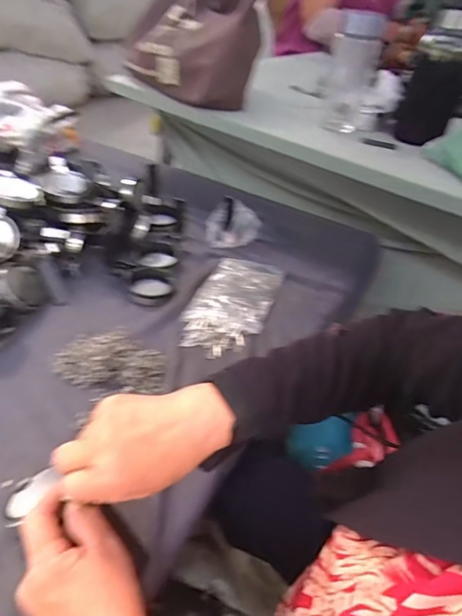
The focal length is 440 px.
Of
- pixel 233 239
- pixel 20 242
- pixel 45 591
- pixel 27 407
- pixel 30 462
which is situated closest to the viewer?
pixel 45 591

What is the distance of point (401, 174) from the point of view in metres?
0.634

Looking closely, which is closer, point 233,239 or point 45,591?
point 45,591

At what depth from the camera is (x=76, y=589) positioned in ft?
1.003

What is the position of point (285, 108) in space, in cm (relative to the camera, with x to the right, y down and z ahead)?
(10.8, -39.8, 87.2)

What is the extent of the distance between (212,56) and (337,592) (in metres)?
0.811

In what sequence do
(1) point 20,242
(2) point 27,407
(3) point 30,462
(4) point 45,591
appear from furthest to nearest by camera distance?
(1) point 20,242
(2) point 27,407
(3) point 30,462
(4) point 45,591

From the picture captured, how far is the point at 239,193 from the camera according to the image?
976mm

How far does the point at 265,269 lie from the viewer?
722 millimetres

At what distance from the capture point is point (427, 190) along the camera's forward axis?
610mm

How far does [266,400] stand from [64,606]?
20.2 centimetres

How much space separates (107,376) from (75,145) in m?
0.752

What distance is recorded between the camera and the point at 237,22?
74.7cm

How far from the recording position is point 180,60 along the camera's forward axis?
2.532 ft

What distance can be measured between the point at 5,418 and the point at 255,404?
30.7 cm

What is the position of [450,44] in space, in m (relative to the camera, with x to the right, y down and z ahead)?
(0.315, -0.378, 0.627)

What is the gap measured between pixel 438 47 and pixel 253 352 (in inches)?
20.60

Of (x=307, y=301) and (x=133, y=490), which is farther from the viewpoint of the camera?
(x=307, y=301)

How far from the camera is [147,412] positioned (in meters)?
0.339

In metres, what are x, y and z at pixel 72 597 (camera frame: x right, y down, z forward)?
(-0.110, 0.201, 0.304)

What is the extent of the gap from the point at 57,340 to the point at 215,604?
468 mm

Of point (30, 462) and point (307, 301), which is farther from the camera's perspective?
point (307, 301)

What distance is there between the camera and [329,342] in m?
0.390
